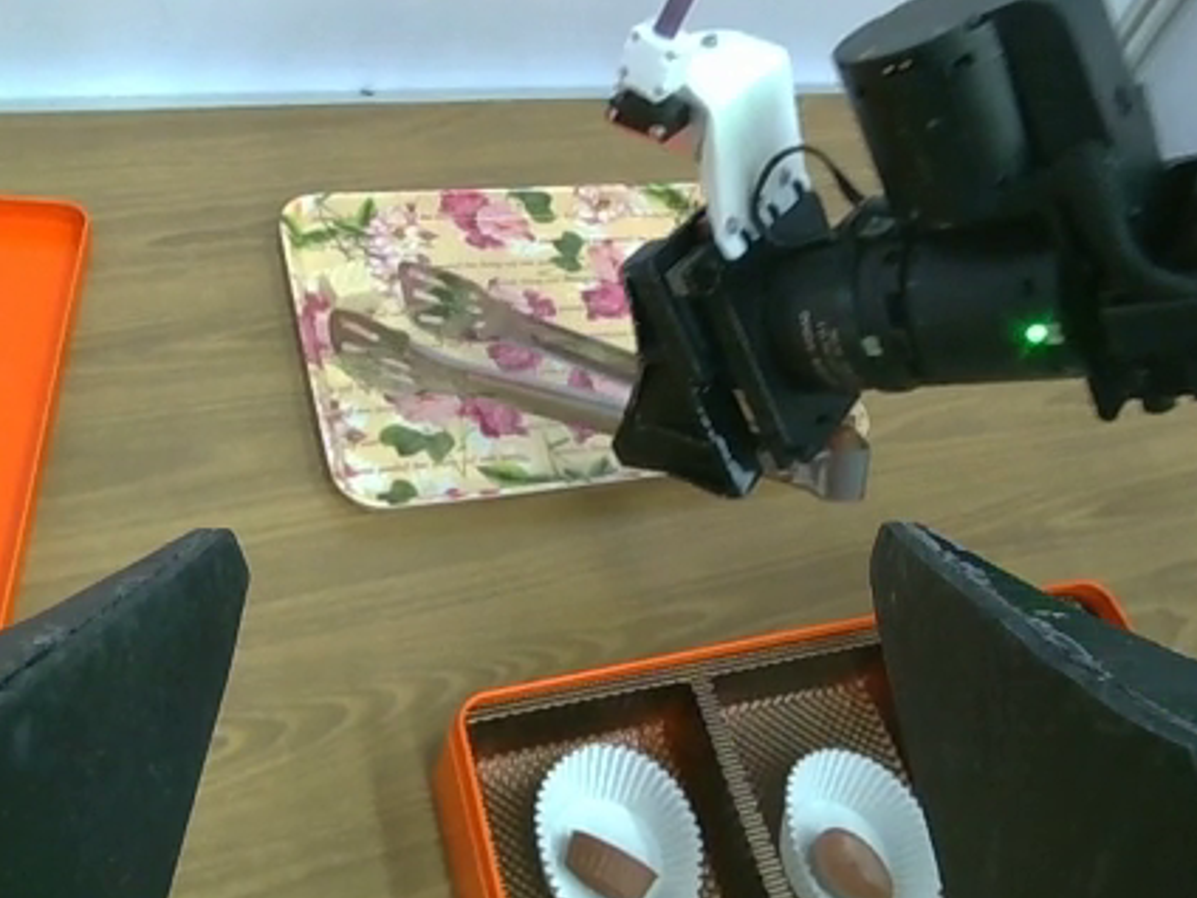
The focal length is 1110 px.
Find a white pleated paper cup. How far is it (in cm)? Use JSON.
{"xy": [608, 794], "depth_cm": 44.6}
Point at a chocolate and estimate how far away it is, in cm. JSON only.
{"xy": [602, 868], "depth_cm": 42.6}
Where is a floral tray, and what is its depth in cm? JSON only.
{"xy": [546, 247], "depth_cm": 65.5}
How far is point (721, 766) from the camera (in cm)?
43.4
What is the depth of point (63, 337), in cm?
52.7
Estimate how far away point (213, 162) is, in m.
0.639
